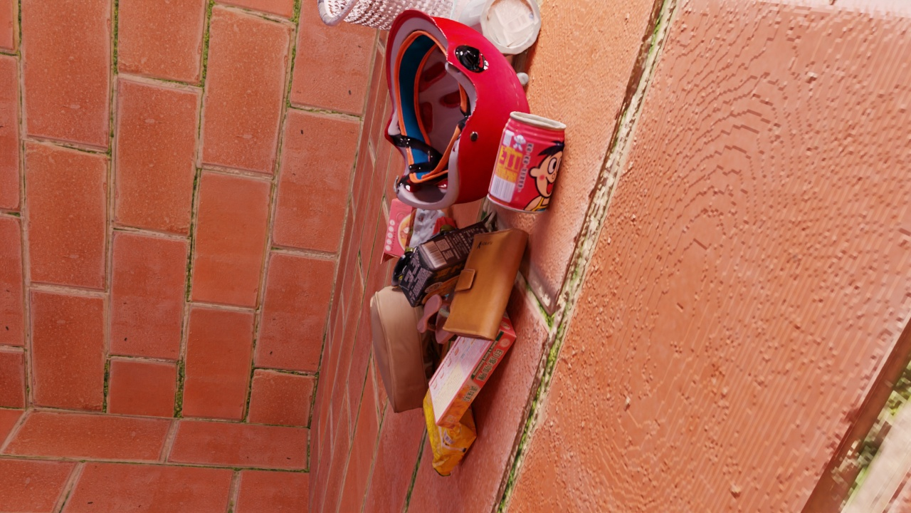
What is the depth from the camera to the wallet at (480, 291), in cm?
77.6
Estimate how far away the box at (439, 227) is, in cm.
113.5
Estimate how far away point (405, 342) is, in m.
1.03
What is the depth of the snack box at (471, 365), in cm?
79.8
